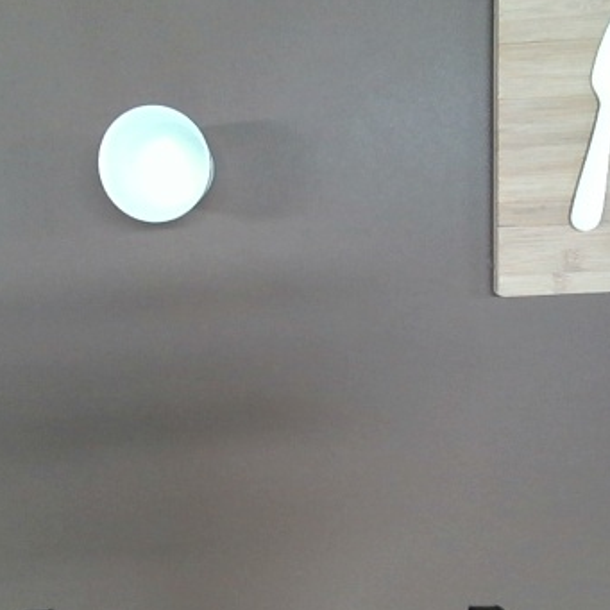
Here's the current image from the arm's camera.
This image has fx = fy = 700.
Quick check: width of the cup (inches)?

3.0 inches

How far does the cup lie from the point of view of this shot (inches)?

19.0 inches

